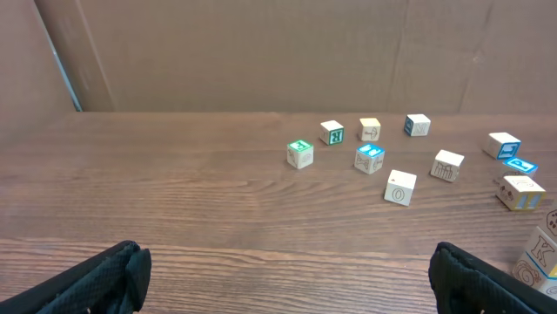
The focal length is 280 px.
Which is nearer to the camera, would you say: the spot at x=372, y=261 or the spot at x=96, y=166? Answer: The spot at x=372, y=261
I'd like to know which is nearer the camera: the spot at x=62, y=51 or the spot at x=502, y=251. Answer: The spot at x=502, y=251
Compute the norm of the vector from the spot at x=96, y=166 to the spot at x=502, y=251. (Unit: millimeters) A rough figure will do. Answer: Approx. 558 millimetres
